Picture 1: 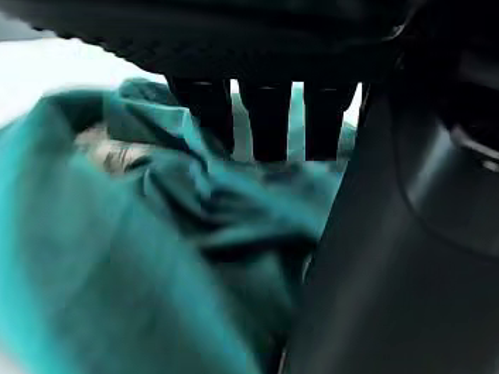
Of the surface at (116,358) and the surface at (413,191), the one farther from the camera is the surface at (116,358).
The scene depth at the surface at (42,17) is 0.067 metres.
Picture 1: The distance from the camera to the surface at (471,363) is 0.073 metres.
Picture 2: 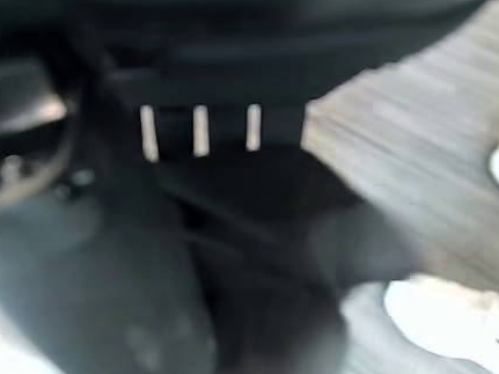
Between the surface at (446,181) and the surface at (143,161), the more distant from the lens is the surface at (446,181).
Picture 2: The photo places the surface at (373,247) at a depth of 0.097 metres.
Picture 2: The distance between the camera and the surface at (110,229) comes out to 0.064 metres.
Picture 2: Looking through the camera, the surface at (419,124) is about 0.712 metres away.
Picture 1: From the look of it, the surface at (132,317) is 0.141 metres from the camera.
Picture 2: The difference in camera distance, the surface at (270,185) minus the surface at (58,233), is 0.033 metres.
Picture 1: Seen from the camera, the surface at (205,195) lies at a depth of 0.146 metres.
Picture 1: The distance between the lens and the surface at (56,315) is 0.142 metres.
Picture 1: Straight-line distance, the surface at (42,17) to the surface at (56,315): 0.102 metres.
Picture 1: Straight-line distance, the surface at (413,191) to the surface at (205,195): 0.094 metres.
